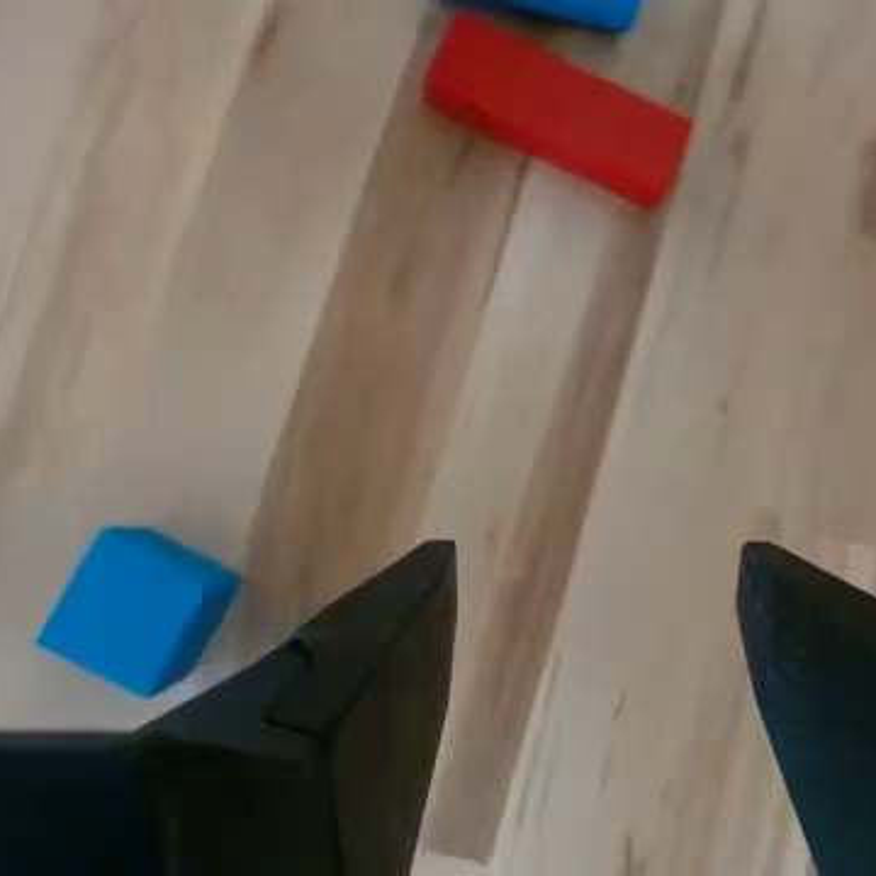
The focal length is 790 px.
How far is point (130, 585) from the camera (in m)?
0.183
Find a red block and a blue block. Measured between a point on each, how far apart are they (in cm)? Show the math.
Red block: at (502, 86), depth ≈ 22.3 cm
Blue block: at (135, 619), depth ≈ 18.3 cm
Difference in the image plane ≈ 16.5 cm
Depth difference = 22.3 − 18.3 = 4.0 cm
Straight-line distance = √(difference in the image plane² + depth difference²) = √(16.5² + 4.0²) = 17.0 cm
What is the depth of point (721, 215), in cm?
24.1
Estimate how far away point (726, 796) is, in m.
0.223
